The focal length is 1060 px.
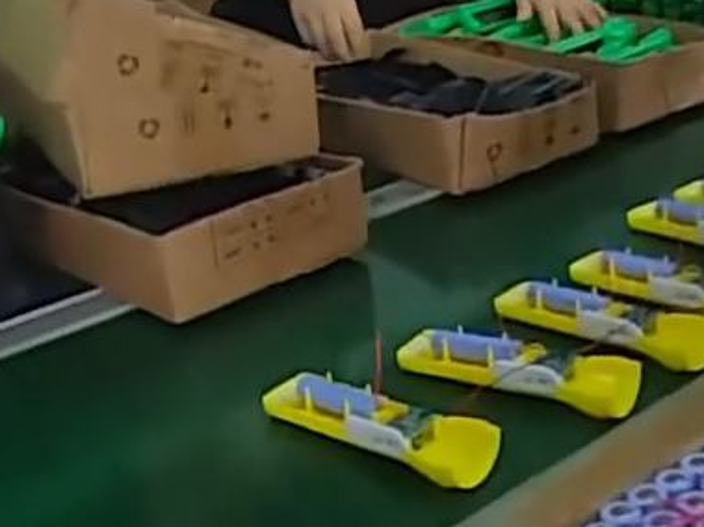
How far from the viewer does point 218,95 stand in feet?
2.580

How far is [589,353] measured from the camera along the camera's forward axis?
2.313 feet

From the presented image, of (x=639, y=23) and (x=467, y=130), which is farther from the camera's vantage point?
(x=639, y=23)

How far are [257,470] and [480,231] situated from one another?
0.372m

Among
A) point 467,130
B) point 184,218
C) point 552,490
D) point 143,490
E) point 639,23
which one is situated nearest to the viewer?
point 552,490

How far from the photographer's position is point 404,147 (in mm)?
991

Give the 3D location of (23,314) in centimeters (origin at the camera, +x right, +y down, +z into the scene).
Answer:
(-25.7, 4.0, 82.8)

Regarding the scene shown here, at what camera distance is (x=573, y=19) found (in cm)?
123.4

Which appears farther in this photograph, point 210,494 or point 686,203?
point 686,203

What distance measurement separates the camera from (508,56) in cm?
110.1

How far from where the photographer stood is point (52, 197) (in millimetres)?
864

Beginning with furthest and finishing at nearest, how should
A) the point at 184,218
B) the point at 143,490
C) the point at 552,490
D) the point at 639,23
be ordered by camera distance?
the point at 639,23
the point at 184,218
the point at 143,490
the point at 552,490

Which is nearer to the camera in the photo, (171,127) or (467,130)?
(171,127)

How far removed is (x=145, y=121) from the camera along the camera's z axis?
0.778 m

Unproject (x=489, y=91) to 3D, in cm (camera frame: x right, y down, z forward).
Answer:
(13.1, -16.3, 100.7)

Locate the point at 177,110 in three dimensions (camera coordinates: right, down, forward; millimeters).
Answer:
(-129, -113, 782)

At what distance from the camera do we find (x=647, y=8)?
1.243 metres

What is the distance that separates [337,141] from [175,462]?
422mm

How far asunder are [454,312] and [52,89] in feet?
1.606

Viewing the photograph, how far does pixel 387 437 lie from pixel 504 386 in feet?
0.329

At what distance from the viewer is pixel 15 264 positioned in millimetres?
888

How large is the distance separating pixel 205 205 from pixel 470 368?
0.844 ft

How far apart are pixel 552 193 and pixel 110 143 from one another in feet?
1.426
